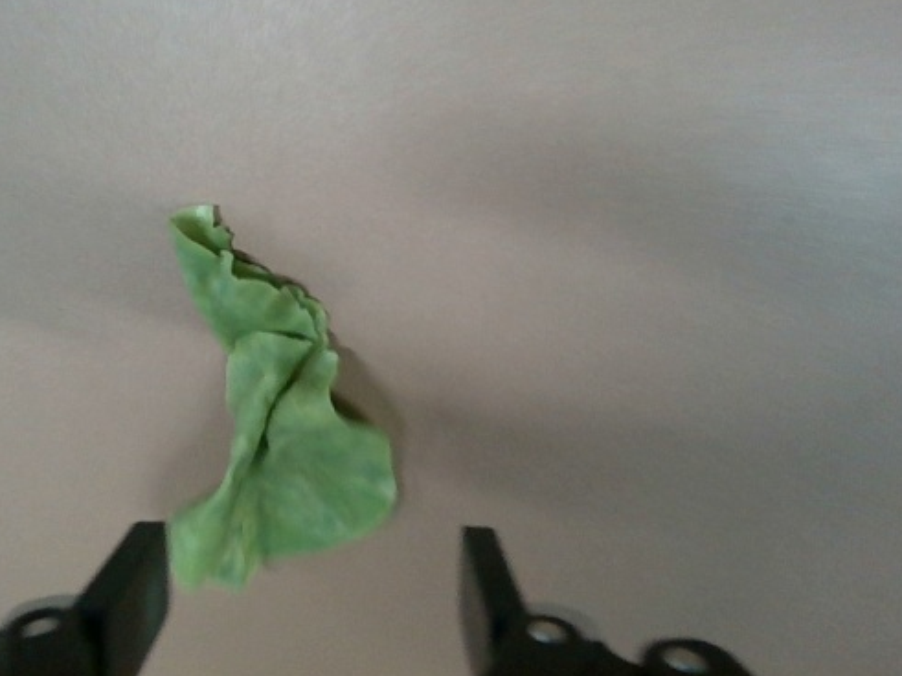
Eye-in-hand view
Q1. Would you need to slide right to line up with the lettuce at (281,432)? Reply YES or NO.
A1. NO

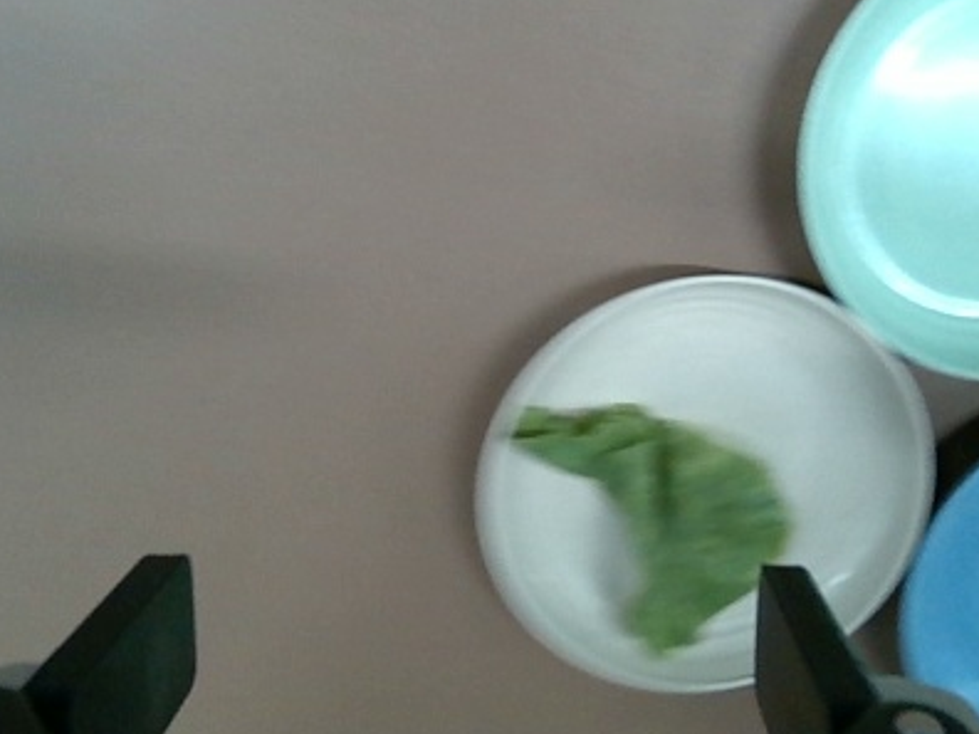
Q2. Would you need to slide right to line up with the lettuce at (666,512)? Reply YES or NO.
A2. YES

